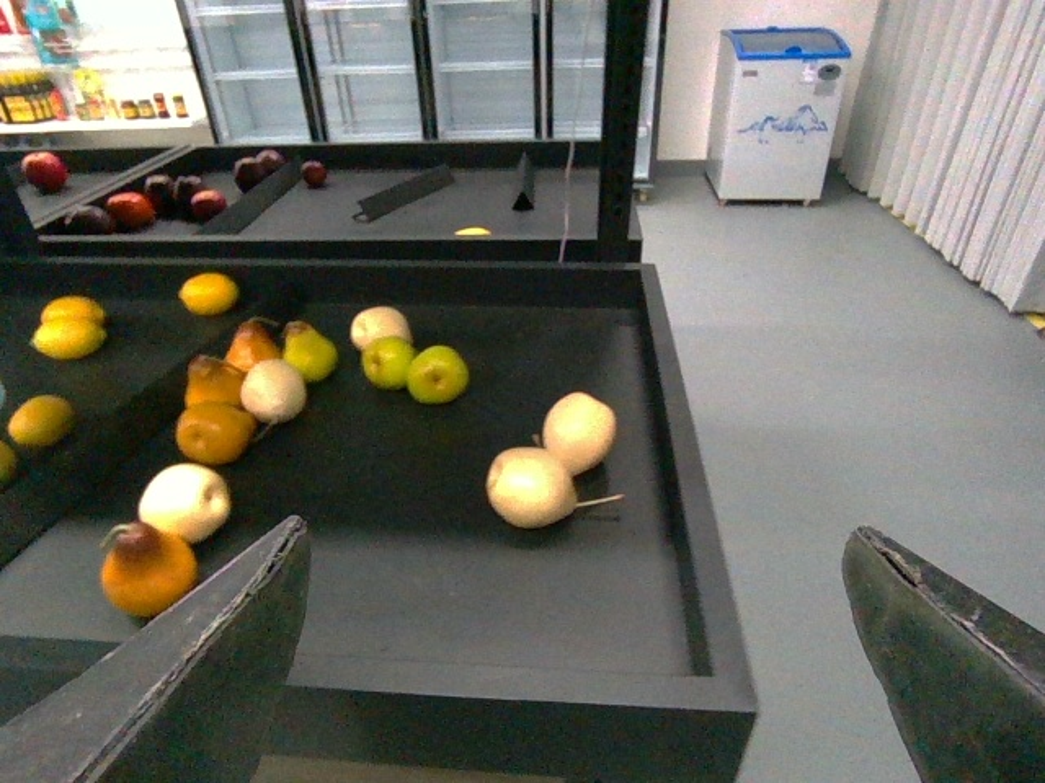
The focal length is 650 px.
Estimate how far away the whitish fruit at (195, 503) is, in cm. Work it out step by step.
Physical size: about 8.7 cm
Edges: (148, 483), (227, 518)
Size in the image = sqrt((227 - 148)^2 + (518 - 483)^2) = 86 px
Depth = focal length * physical size / size in the image = 650 * 8.7 / 86 = 65.8 cm
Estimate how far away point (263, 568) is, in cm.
8.4
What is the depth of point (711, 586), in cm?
49.2
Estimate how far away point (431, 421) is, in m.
0.821
